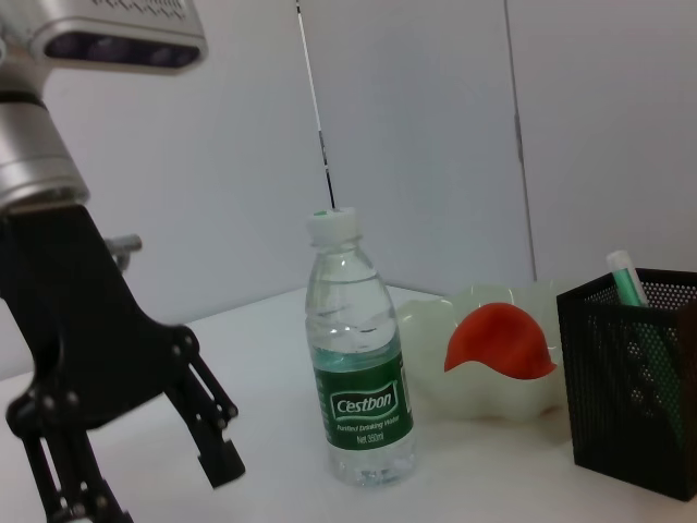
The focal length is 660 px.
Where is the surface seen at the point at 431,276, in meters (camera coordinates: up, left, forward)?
(-0.017, -0.100, 0.863)

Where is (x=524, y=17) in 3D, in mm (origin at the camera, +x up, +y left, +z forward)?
(231, -159, 628)

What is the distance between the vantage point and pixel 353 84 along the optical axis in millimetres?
894

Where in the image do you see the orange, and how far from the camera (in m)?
[497,341], 0.500 m

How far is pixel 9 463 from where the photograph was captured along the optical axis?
0.557 m

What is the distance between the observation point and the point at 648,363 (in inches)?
13.96

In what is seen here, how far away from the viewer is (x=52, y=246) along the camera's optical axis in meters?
0.278

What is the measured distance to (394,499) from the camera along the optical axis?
0.408 metres

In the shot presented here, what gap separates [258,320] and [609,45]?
52.9 centimetres

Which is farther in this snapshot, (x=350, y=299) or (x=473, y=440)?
(x=473, y=440)

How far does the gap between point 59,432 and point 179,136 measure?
0.679 meters

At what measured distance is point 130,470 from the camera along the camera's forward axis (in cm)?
50.9

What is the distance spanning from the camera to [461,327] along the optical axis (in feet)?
1.665

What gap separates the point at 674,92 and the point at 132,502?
50.7 cm

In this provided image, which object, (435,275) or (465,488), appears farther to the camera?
(435,275)

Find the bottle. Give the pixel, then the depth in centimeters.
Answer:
(357, 369), 40.6 centimeters

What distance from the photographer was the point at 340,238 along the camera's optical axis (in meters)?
0.399

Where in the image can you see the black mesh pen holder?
[637, 392]

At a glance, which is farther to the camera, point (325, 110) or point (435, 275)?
point (325, 110)

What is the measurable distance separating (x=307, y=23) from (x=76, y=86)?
1.080 feet
